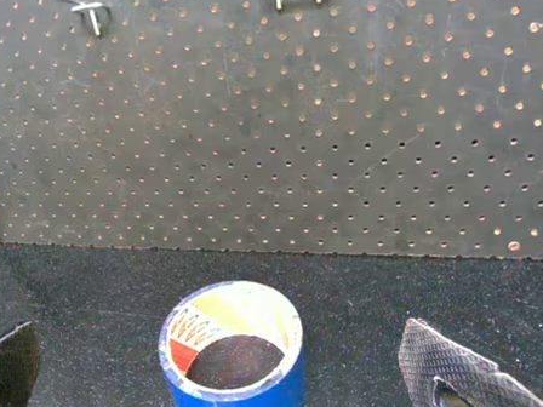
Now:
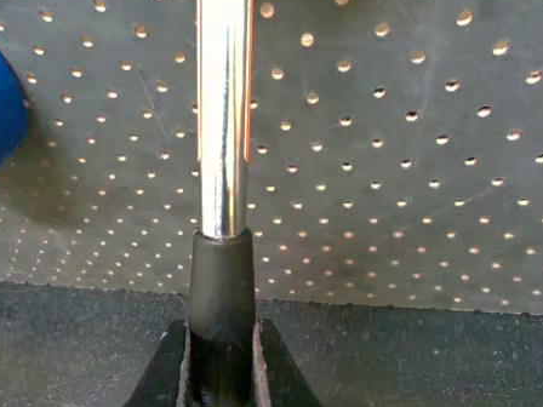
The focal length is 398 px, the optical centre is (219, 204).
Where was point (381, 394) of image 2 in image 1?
[358, 296]
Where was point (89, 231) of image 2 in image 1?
[149, 180]
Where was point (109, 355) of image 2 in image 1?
[142, 283]
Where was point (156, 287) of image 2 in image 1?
[185, 243]
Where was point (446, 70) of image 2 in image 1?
[387, 53]
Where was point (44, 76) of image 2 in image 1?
[164, 51]
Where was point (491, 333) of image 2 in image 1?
[436, 266]
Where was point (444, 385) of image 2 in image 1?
[404, 291]
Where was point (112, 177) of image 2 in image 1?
[182, 128]
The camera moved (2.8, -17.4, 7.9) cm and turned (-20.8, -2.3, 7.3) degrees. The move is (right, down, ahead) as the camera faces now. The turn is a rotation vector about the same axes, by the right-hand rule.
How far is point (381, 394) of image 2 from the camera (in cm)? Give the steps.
Match in image 1: (358, 296)
Lens distortion: small
Without the rotation = (358, 296) rotated by (20.8, 2.3, -7.3) degrees = (376, 131)
Disparity in y = 131 - 394 = -263 px
Pixels from centre = 131 - 204 = -73 px
Depth = (focal length * move down - pixels from centre * move ahead) / disparity = (398 * (-17.4) - (-73) * 7.9) / (-263) = (-6925.2 - (-576.7)) / (-263) = -6348.5 / (-263) = 24.1 cm
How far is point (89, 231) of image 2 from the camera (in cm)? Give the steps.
Match in image 1: (149, 180)
Lens distortion: small
Without the rotation = (149, 180) rotated by (20.8, 2.3, -7.3) degrees = (148, 35)
Disparity in y = 35 - 231 = -196 px
Pixels from centre = 35 - 204 = -169 px
Depth = (focal length * move down - pixels from centre * move ahead) / disparity = (398 * (-17.4) - (-169) * 7.9) / (-196) = (-6925.2 - (-1335.1)) / (-196) = -5590.1 / (-196) = 28.5 cm
